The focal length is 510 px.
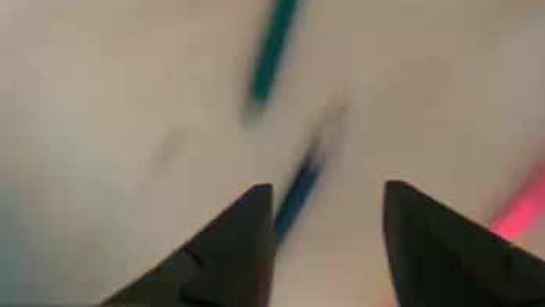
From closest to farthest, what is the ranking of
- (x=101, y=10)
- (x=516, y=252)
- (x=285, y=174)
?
1. (x=516, y=252)
2. (x=101, y=10)
3. (x=285, y=174)

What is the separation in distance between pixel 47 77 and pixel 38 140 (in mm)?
21

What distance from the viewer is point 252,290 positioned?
3.14 inches

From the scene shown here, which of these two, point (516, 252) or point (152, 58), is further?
point (152, 58)

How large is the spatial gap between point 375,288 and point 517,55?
9.4cm

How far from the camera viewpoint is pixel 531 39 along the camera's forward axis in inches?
6.04

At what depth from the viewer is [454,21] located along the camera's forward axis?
0.151 metres

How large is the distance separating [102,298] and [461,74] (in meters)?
0.144

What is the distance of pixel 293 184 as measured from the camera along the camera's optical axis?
0.556 feet

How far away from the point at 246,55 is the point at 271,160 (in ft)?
0.116

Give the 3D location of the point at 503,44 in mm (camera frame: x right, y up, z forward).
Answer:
(72, 34, 154)

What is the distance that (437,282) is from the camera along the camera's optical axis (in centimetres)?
8.0

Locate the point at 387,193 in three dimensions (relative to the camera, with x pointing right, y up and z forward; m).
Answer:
(0.024, -0.008, 0.106)

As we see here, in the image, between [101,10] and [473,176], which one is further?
[473,176]

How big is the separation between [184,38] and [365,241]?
9.2 centimetres

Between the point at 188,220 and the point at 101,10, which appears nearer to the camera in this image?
the point at 101,10

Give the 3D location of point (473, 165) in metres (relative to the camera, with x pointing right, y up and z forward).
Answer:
(0.067, -0.004, 0.169)

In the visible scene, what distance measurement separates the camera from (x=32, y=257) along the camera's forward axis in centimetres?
17.8

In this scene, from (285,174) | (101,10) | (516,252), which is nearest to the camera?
(516,252)

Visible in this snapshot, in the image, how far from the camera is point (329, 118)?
0.162m

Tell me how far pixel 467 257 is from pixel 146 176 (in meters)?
0.118

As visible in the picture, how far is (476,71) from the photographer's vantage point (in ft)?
0.514

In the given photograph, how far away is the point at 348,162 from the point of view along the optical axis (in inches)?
6.58
